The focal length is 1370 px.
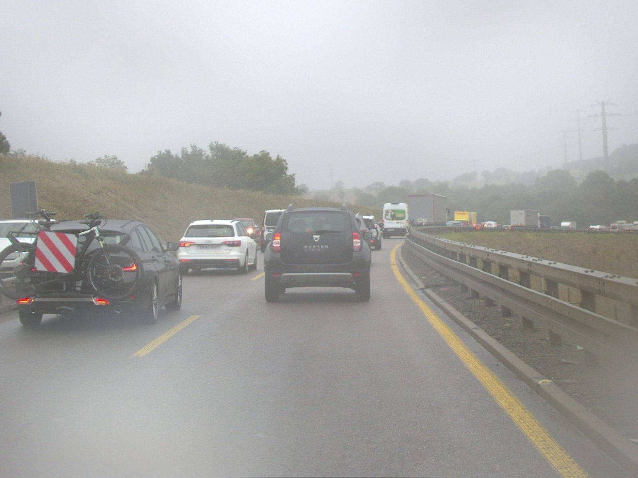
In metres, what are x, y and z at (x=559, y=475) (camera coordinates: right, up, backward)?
(1.37, -1.34, -7.76)

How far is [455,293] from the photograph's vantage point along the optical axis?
2360cm

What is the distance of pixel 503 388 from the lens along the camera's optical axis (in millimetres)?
11553

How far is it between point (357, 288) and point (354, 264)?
428mm

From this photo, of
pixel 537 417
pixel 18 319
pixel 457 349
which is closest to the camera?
pixel 537 417

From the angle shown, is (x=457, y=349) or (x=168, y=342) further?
(x=168, y=342)

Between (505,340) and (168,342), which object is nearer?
(505,340)

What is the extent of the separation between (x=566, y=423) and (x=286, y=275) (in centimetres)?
1306

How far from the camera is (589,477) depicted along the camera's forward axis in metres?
7.67

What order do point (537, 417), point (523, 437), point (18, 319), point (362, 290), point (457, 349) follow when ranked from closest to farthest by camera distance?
1. point (523, 437)
2. point (537, 417)
3. point (457, 349)
4. point (18, 319)
5. point (362, 290)

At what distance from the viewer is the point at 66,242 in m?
16.7

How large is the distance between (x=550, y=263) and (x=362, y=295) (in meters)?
7.94

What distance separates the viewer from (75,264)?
16.7 meters

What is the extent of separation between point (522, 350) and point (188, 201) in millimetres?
5010

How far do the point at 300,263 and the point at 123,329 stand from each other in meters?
5.81

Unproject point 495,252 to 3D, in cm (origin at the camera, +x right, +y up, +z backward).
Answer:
(253, -19, -1956)

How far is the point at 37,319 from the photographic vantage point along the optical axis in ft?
54.6

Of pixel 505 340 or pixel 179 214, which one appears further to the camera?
pixel 179 214

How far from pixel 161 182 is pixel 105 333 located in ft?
6.42

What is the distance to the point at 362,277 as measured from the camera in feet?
72.9

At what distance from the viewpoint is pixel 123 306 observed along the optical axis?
675 inches

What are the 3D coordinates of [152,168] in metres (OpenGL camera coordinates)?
(-2.04, 0.86, -16.81)

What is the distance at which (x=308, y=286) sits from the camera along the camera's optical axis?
23.0 metres
